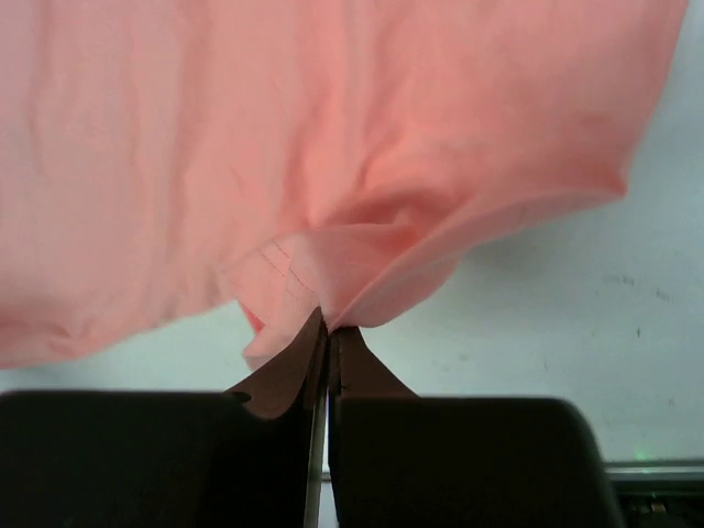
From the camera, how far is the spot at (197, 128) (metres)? 0.250 m
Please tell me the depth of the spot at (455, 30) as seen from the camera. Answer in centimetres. 19.1 cm
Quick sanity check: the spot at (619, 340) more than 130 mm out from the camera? yes
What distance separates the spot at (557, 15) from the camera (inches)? 7.0 in
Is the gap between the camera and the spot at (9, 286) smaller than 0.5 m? yes
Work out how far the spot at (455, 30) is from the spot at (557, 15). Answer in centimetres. 4.2 cm
